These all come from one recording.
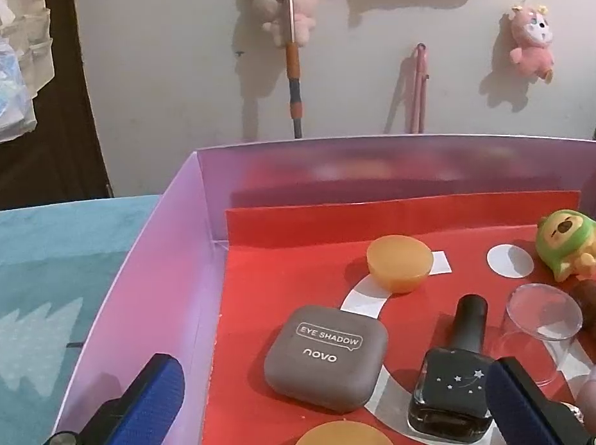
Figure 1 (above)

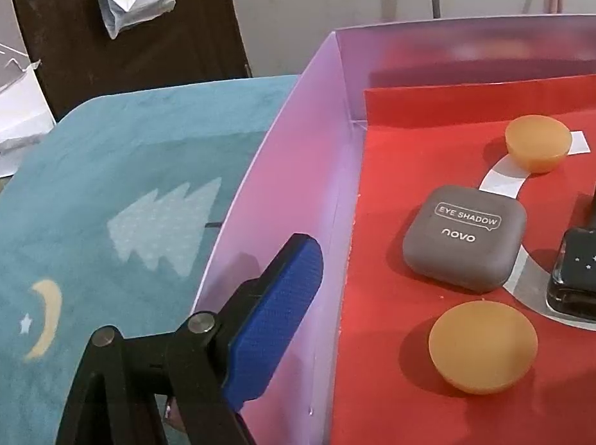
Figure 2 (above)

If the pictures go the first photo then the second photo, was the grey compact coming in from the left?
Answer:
yes
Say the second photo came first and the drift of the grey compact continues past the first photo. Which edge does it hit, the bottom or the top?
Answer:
the bottom
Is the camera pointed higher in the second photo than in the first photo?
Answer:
no
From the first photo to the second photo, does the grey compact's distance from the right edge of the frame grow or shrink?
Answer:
shrink
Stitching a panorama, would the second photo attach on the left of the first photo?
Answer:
yes
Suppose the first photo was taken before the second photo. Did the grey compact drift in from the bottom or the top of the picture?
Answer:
the bottom
